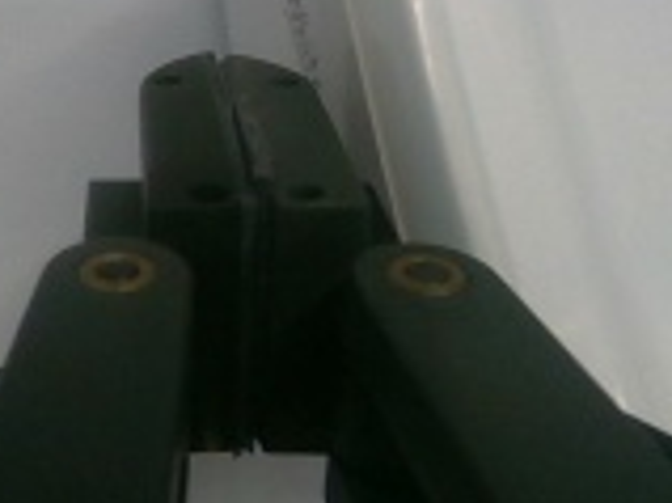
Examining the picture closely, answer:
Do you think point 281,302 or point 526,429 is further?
point 281,302

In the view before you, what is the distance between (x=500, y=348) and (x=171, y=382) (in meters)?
0.024

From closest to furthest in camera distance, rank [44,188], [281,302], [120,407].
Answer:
[120,407], [281,302], [44,188]

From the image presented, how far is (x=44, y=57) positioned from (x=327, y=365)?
0.068 metres

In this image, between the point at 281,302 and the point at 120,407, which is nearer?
the point at 120,407

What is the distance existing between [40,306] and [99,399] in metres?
0.012

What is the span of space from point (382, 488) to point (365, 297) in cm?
1.5

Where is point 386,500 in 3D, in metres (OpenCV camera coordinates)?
(0.003, 0.019, 0.075)

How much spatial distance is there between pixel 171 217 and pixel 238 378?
17 millimetres

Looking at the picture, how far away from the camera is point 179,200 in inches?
3.18

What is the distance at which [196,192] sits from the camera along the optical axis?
3.28 inches

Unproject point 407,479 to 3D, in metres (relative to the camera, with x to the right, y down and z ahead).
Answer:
(0.005, 0.016, 0.071)

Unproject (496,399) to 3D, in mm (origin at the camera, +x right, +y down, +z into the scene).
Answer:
(10, 10, 66)

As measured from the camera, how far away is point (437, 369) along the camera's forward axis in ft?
0.223

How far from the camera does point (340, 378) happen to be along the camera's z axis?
8.6cm

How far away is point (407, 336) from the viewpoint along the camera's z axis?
71 mm

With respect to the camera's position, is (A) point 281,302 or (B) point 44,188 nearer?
(A) point 281,302

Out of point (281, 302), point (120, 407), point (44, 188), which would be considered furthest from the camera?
point (44, 188)

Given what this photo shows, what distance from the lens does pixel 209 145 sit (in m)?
0.090

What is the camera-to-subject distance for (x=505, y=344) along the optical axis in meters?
0.072

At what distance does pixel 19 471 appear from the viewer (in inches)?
2.16

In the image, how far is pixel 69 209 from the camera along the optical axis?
12.5cm
